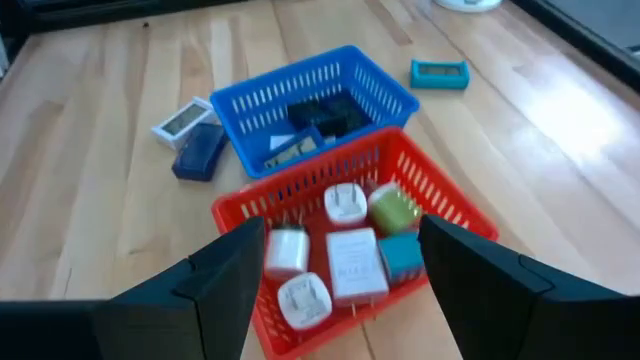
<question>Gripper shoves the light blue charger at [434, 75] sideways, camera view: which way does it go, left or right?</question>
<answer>right</answer>
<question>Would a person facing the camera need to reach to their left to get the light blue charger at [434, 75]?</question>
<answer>yes</answer>
